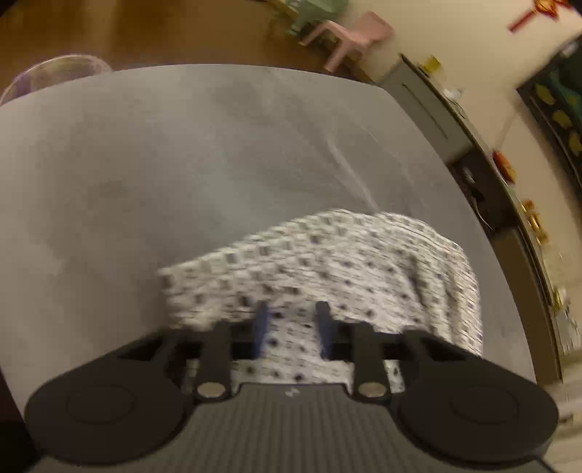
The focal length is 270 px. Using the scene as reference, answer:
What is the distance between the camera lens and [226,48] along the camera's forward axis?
116.1 centimetres

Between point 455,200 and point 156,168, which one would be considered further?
point 455,200

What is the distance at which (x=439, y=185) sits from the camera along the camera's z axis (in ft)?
1.229

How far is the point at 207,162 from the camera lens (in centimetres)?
17.2

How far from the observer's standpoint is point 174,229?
0.469 feet

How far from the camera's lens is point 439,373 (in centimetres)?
6.1

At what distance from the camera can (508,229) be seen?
110.9 centimetres

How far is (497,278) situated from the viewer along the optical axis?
39.0 cm

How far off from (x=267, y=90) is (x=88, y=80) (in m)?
0.172

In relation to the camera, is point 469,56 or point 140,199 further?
point 469,56

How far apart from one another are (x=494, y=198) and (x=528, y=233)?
285mm

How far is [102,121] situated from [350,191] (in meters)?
0.210

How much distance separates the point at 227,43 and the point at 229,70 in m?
1.410

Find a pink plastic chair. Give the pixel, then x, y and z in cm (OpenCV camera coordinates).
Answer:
[357, 32], at (42.4, -144.2, 137.5)

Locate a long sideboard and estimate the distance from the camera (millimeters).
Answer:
(473, 145), 1071 millimeters

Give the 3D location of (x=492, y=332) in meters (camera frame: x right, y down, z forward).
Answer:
(0.288, 0.119, 0.308)

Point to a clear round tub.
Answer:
(54, 73)

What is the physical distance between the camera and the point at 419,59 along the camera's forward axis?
1.268m

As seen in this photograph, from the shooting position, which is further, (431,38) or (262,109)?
(431,38)

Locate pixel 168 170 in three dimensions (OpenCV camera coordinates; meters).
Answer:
(-0.077, -0.049, 0.154)

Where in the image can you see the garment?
(327, 269)
